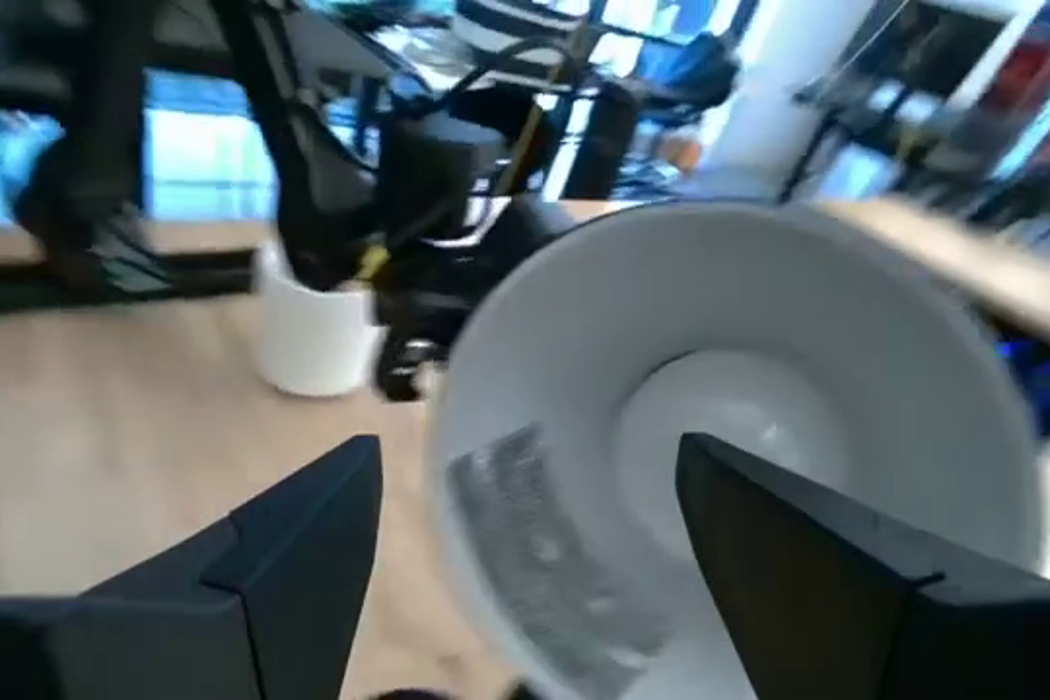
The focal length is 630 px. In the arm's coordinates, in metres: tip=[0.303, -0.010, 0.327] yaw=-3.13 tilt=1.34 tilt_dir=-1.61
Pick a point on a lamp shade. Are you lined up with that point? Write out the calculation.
Lamp shade: at (854, 314)
Going straight down, the gripper lands: below the picture
Error right in the picture ≈ 0.090 m
Error up in the picture ≈ 0.062 m
Picture right, in the arm's axes = (cos(yaw), sin(yaw)) = (cos(-3.13), sin(-3.13)) = (-1.000, -0.012)
Picture up, in the arm's axes = (-sin(yaw), cos(yaw)) = (0.012, -1.000)
Move = error right × picture right + error up × picture up = 0.090 × (-1.000, -0.012) + 0.062 × (0.012, -1.000) = (-0.089, -0.063) m
Target = tip + move = (0.303, -0.010) + (-0.089, -0.063) = (0.214, -0.073) m
Length of the move = √((-0.089)² + (-0.063)²) = 0.109 m
Lined up (within 0.02 m)? 0.109 ≥ 0.02, so no
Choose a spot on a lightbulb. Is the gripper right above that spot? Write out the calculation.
Lightbulb: at (753, 419)
Going straight down, the gripper lands: below the picture
Error right in the picture ≈ 0.082 m
Error up in the picture ≈ 0.064 m
Picture right, in the arm's axes = (cos(yaw), sin(yaw)) = (cos(-3.13), sin(-3.13)) = (-1.000, -0.012)
Picture up, in the arm's axes = (-sin(yaw), cos(yaw)) = (0.012, -1.000)
Move = error right × picture right + error up × picture up = 0.082 × (-1.000, -0.012) + 0.064 × (0.012, -1.000) = (-0.081, -0.065) m
Target = tip + move = (0.303, -0.010) + (-0.081, -0.065) = (0.222, -0.075) m
Length of the move = √((-0.081)² + (-0.065)²) = 0.104 m
Lined up (within 0.02 m)? 0.104 ≥ 0.02, so no
